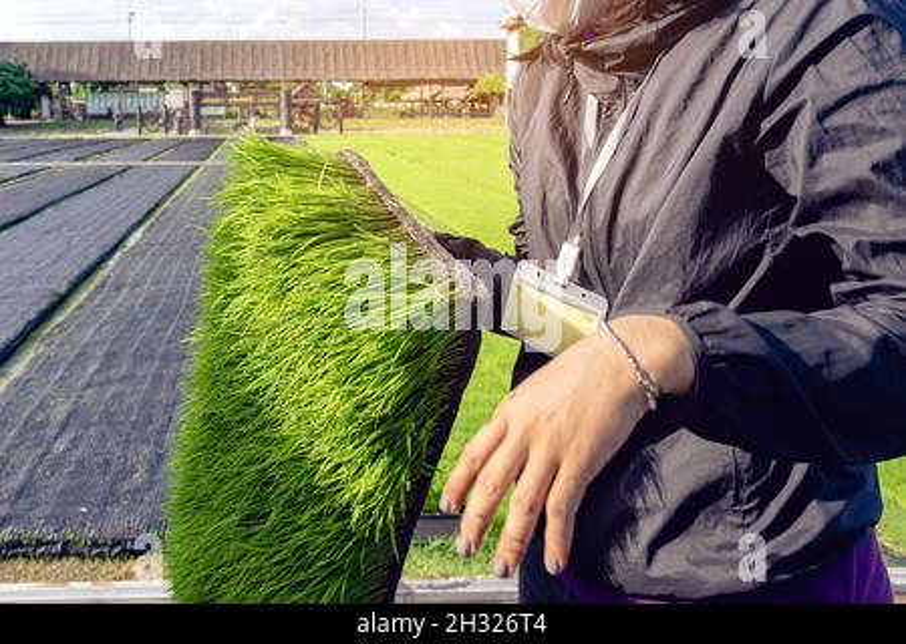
Find the true width of the rolled mat of seedlings at (x=315, y=385). Round it. Say it as you would aloud.
=> twenty-three centimetres
Length of the silver bracelet (longest side)? Round it. Say it as you would aloud.
=> seven centimetres
How far is the rolled mat of seedlings at (x=315, y=385) from the white lanyard at (x=586, y=194)? Round it. Say it as you would aloud.
=> twenty-seven centimetres
